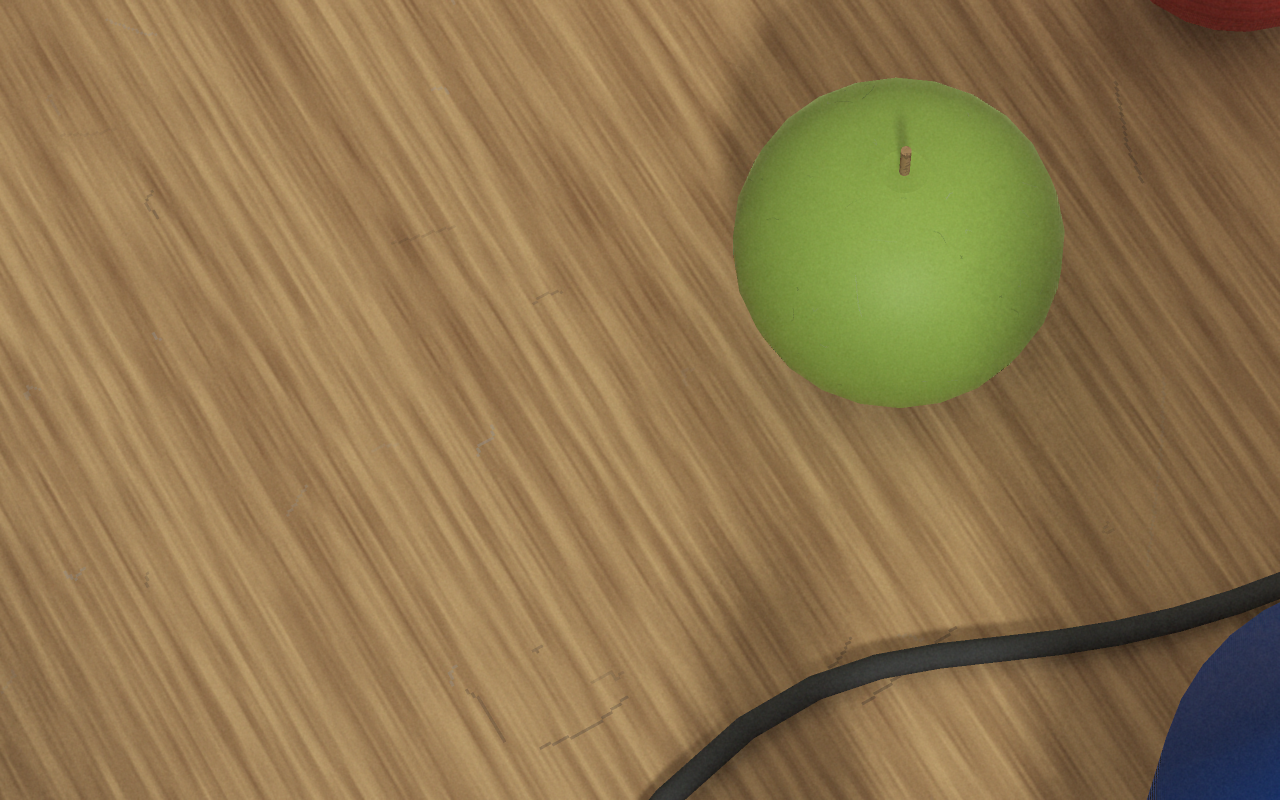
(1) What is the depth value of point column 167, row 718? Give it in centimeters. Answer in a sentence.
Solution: As far as I can tell, point column 167, row 718 is 93.4 cm from the camera.
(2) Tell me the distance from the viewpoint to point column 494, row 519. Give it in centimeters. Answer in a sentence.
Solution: The distance from the camera to point column 494, row 519 is 95.4 cm.
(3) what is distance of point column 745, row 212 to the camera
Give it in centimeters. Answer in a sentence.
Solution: The camera's distance to point column 745, row 212 comes out to 92.9 cm.
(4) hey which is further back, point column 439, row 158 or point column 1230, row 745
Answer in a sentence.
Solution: In this photo, of point column 439, row 158 and point column 1230, row 745, the more distant one is point column 439, row 158.
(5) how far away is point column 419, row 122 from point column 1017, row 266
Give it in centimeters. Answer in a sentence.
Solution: The vector from point column 1017, row 266 to point column 419, row 122 has a length of 17.5 cm.
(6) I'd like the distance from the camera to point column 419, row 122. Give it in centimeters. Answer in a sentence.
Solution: From where the picture was taken, point column 419, row 122 is about 100.0 cm away.
